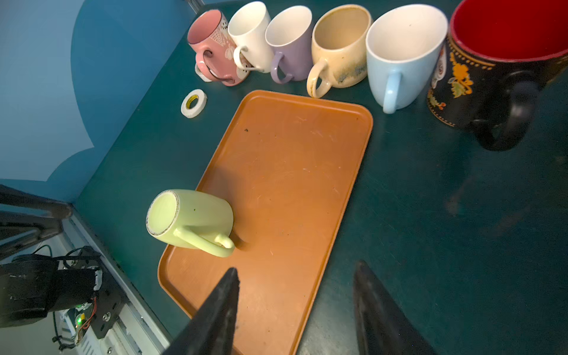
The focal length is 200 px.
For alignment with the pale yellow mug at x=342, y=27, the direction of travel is right.
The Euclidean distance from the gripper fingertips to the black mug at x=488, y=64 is 25.4 cm.
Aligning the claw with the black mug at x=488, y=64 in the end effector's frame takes 19.0 cm right and 8.3 cm up.
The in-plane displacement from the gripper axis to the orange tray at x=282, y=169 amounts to 0.6 cm left and 7.1 cm down.
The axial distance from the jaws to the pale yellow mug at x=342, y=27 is 32.5 cm.
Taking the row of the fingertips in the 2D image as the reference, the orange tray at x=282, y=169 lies above it.
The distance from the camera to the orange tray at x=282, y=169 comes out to 34.5 cm.
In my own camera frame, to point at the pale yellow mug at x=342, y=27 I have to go up.
